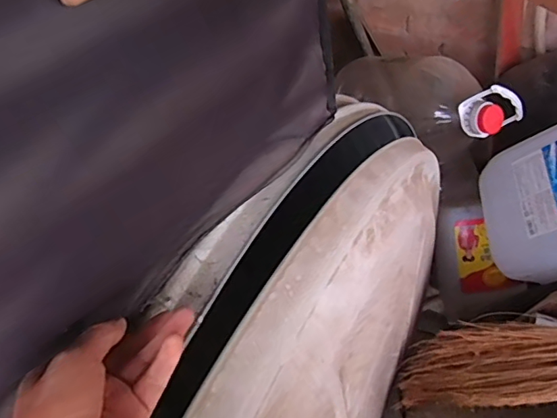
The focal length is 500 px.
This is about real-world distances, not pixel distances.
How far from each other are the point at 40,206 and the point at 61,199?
0.034ft

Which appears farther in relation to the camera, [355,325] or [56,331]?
[355,325]

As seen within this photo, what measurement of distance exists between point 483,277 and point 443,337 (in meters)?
0.376

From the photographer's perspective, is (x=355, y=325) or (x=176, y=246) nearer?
(x=176, y=246)

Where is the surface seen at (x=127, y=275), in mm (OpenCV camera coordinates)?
(-101, 43, 373)

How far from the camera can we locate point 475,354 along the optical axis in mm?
704

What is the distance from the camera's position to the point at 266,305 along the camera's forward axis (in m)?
0.409

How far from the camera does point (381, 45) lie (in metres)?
1.343

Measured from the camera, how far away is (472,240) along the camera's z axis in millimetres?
1040

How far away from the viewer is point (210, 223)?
1.432 feet

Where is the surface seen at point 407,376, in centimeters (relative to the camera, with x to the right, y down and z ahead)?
(18.3, 22.8, 71.4)

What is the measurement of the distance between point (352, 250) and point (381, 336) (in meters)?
0.175

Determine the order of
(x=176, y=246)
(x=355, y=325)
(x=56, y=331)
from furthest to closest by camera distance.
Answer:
(x=355, y=325) → (x=176, y=246) → (x=56, y=331)

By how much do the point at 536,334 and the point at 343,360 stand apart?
0.356 meters

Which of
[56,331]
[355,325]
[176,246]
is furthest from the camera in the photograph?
[355,325]

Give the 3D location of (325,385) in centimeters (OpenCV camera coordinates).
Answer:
(4.5, 15.4, 47.0)

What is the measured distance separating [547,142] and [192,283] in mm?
785

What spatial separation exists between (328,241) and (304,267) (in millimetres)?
36

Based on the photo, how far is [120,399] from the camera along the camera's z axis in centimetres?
33.1

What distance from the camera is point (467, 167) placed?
124.1cm

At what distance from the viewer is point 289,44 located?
39.0 centimetres

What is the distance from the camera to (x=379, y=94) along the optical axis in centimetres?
126.5
